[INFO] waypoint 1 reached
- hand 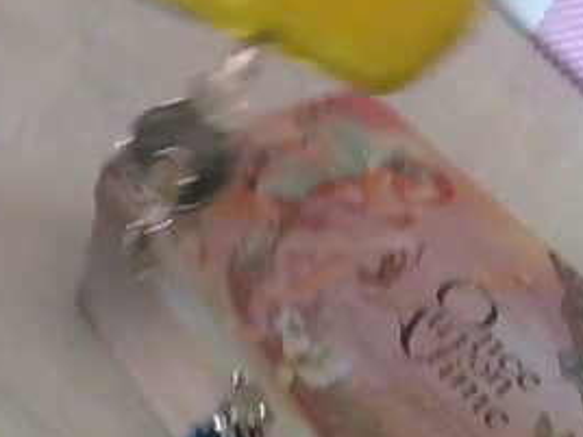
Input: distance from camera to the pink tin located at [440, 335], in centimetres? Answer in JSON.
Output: {"answer_cm": 36.0}
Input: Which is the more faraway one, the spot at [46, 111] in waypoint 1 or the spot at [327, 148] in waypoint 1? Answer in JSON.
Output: {"answer": "spot at [46, 111] in waypoint 1"}
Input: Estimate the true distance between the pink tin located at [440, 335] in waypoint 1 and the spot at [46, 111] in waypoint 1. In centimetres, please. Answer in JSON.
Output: {"answer_cm": 27.8}
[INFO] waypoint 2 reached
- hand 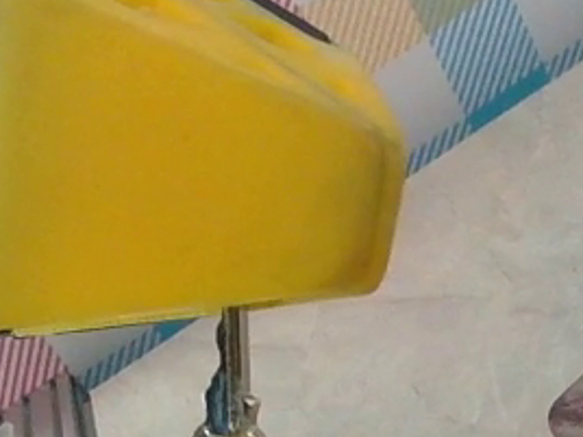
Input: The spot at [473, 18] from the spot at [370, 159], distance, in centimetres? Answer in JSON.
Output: {"answer_cm": 75.5}
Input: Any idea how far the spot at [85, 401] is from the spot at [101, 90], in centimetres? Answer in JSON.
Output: {"answer_cm": 68.5}
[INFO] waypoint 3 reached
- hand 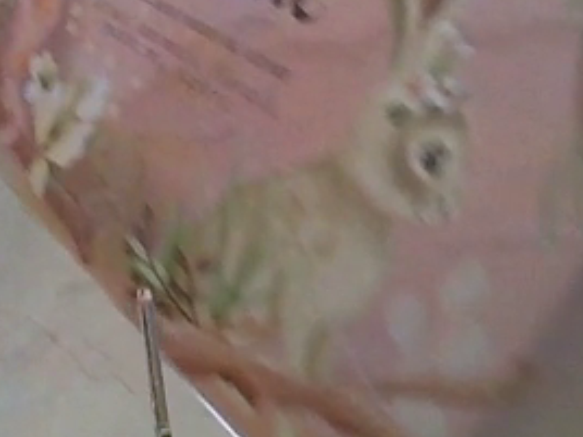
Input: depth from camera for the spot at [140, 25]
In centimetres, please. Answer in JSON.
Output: {"answer_cm": 18.1}
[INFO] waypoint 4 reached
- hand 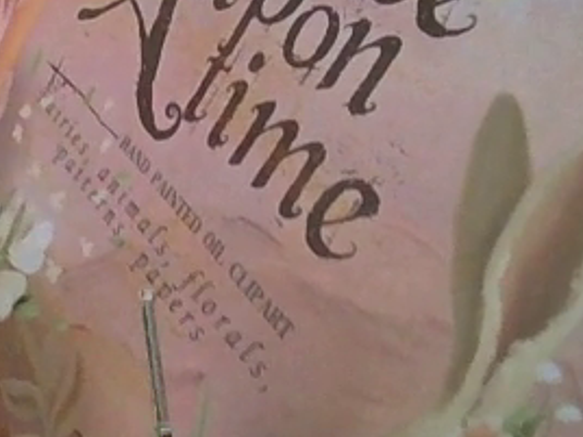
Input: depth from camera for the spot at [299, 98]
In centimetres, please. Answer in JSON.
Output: {"answer_cm": 11.3}
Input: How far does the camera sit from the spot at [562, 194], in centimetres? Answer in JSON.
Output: {"answer_cm": 8.7}
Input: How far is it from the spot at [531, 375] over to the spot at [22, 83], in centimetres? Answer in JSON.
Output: {"answer_cm": 11.1}
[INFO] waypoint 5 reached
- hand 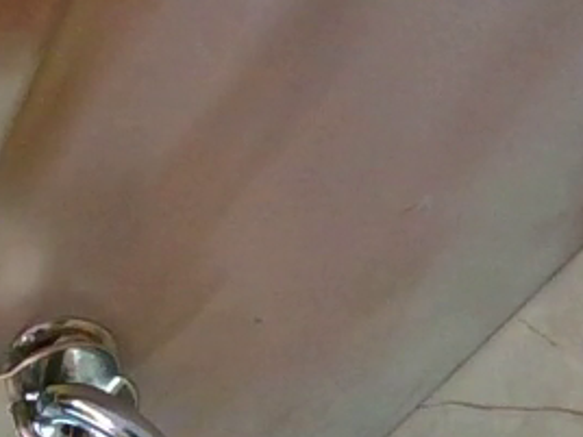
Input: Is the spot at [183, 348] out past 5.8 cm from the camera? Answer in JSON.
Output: {"answer": true}
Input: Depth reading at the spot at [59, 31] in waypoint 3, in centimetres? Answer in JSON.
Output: {"answer_cm": 20.2}
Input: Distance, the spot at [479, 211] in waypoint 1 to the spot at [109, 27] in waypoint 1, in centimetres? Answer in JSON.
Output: {"answer_cm": 30.3}
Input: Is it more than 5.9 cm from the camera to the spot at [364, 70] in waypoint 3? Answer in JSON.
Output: {"answer": true}
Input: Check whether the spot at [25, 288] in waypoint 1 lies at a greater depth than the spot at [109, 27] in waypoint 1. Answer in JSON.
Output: {"answer": false}
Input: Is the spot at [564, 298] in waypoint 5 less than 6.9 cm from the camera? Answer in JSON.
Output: {"answer": false}
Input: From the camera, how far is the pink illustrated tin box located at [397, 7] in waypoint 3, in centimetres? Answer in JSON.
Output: {"answer_cm": 13.8}
